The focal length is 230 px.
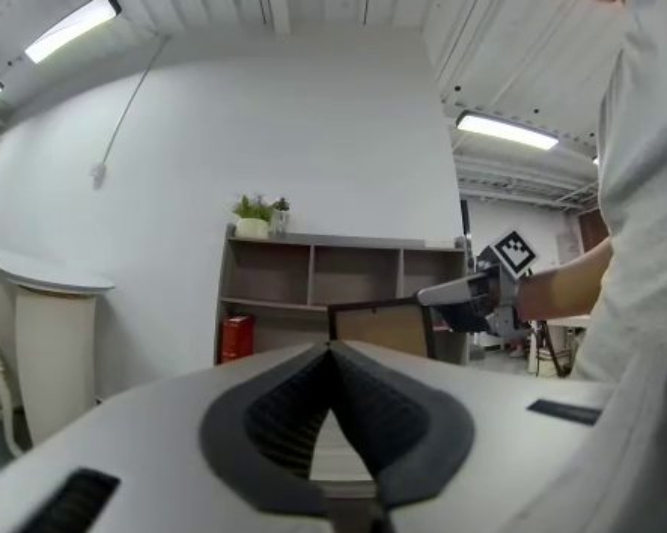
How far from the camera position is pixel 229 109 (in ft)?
3.07

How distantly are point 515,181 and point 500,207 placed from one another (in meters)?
0.68

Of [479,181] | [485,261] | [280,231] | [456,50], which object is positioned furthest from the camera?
[479,181]

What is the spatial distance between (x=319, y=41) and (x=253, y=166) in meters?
1.03

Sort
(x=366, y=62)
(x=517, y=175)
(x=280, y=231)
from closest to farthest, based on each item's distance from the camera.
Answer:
(x=280, y=231), (x=366, y=62), (x=517, y=175)

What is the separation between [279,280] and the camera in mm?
853

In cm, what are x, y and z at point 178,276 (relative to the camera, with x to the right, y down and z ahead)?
(-64.5, 5.8, 83.3)

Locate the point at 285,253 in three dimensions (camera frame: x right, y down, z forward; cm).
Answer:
(-18.6, -4.8, 86.3)

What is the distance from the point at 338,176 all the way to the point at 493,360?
3276 mm

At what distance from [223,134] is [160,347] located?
3.363ft

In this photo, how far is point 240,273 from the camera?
33.25 inches

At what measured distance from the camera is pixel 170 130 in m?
0.90

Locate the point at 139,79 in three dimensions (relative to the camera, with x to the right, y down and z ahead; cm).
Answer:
(-135.0, -126.9, 91.8)

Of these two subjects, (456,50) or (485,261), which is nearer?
(485,261)

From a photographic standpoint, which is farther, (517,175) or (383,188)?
(517,175)

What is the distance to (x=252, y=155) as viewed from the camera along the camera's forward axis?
912 millimetres

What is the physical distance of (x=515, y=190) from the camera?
3.44 meters

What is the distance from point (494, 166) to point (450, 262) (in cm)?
302.4

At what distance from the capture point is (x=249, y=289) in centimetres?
84.2

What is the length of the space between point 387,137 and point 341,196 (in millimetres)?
392

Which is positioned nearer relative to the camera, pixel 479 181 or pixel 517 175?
pixel 517 175

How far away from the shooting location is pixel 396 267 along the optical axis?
906 mm

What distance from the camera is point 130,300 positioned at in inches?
31.35
